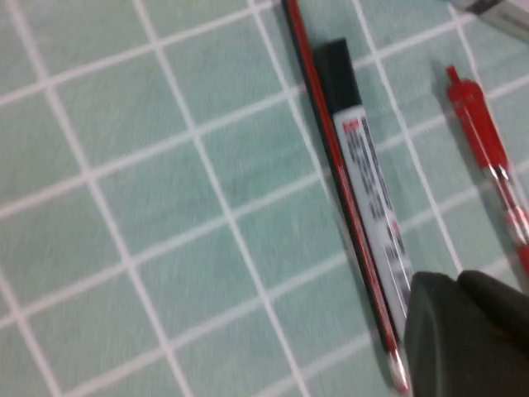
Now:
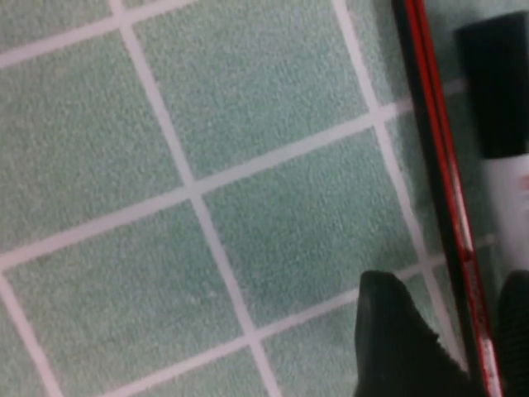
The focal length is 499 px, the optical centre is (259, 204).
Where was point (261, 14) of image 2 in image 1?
[226, 43]
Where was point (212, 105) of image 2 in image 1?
[203, 89]
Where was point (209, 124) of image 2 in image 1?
[202, 99]
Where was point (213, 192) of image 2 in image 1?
[206, 134]
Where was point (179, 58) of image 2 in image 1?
[185, 66]
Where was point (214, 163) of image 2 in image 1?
[205, 119]
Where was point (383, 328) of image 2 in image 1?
on the gripper
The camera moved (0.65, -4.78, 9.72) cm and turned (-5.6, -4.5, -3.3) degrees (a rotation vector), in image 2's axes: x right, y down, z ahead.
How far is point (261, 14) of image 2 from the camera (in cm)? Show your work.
Match in image 1: (226, 43)
Lens distortion: small
Corrected for the turn = (226, 43) rotated by (5.6, 4.5, 3.3) degrees = (276, -13)
Shift in y = -13 − 14 = -27 px
Pixels from centre = -13 − 204 = -217 px
Depth = (focal length × move down − pixels from centre × move ahead) ÷ shift = (499 × (-4.78) − (-217) × 9.72) ÷ (-27) = (-2385.22 − (-2109.24)) ÷ (-27) = -275.98 ÷ (-27) = 10.2 cm
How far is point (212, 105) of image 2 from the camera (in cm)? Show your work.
Match in image 1: (203, 89)
Lens distortion: small
Corrected for the turn = (203, 89) rotated by (5.6, 4.5, 3.3) degrees = (250, 35)
Shift in y = 35 − 105 = -70 px
Pixels from centre = 35 − 204 = -169 px
Depth = (focal length × move down − pixels from centre × move ahead) ÷ shift = (499 × (-4.78) − (-169) × 9.72) ÷ (-70) = (-2385.22 − (-1642.68)) ÷ (-70) = -742.54 ÷ (-70) = 10.6 cm
